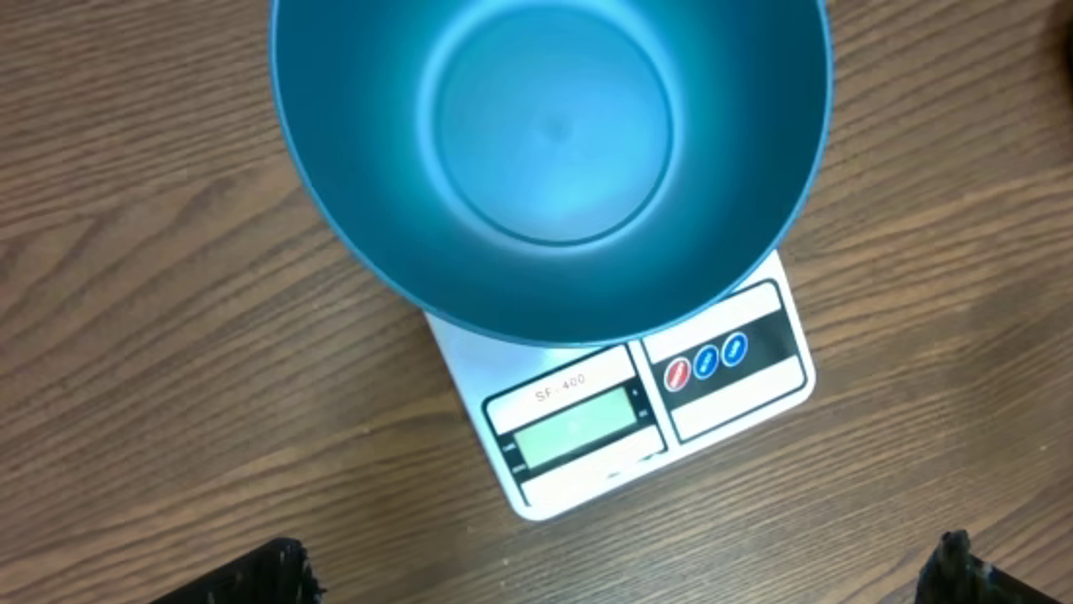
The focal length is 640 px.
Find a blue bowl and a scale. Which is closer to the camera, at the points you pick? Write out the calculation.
Blue bowl: pixel (555, 149), depth ≈ 25.0 cm
Scale: pixel (591, 415), depth ≈ 27.8 cm
Compare the depths: 25.0 < 27.8
Closer: blue bowl
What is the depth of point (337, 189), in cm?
18.8
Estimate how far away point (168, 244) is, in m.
0.264
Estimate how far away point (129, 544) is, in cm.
26.7
